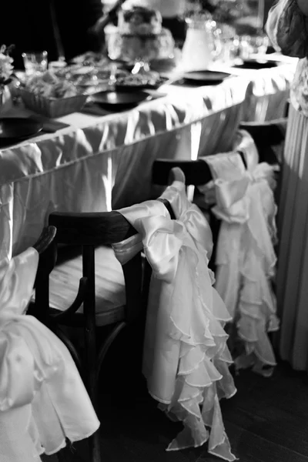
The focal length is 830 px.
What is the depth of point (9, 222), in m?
2.741
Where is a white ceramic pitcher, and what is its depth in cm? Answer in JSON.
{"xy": [200, 44], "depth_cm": 381.4}
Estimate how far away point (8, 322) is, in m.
2.351
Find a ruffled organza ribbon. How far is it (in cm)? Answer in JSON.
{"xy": [183, 320], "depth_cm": 267.5}
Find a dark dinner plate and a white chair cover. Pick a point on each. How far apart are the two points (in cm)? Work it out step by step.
Dark dinner plate: pixel (119, 98), depth ≈ 318.0 cm
White chair cover: pixel (247, 252), depth ≈ 312.6 cm
Offset across the image ≈ 76.3 cm
Depth offset = 318.0 − 312.6 = 5.4 cm
Straight-line distance = √(offset across the image² + depth offset²) = √(76.3² + 5.4²) = 76.5 cm
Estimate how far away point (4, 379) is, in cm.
227.0
